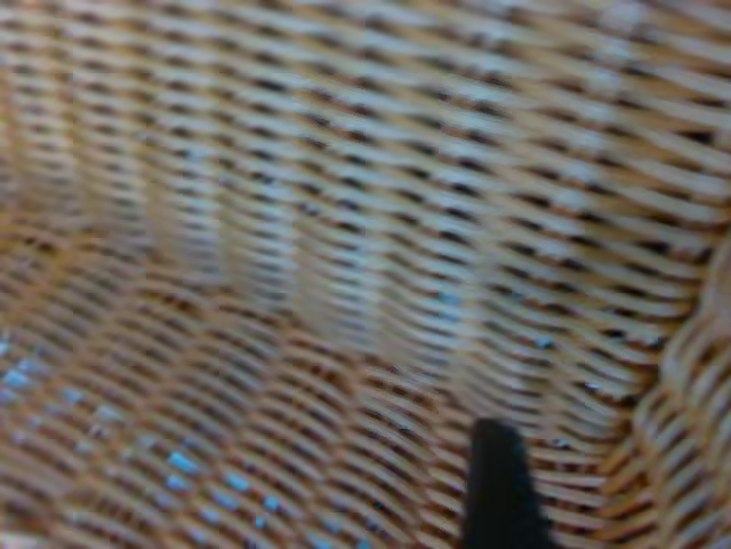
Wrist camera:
Q1. Report the depth value at point (531, 514). Give it in millimetres.
A1. 94 mm.

Q2. Between point (531, 514) and point (512, 453), how far is it (millimetres)?
A2. Best guess: 17 mm.

Q3. What's the z-distance of point (512, 453) from the camera (millimetres)?
A3. The camera is 111 mm from point (512, 453).

